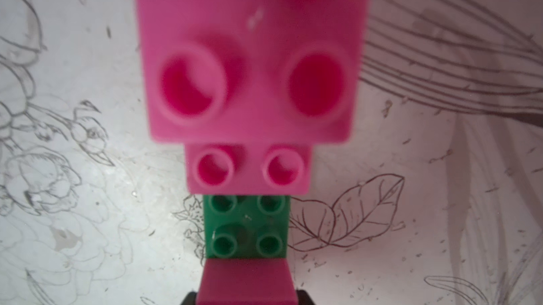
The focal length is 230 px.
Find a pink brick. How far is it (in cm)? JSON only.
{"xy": [244, 303], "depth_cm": 6.8}
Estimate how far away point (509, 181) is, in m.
0.102
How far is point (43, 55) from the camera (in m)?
0.083
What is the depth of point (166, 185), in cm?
9.8
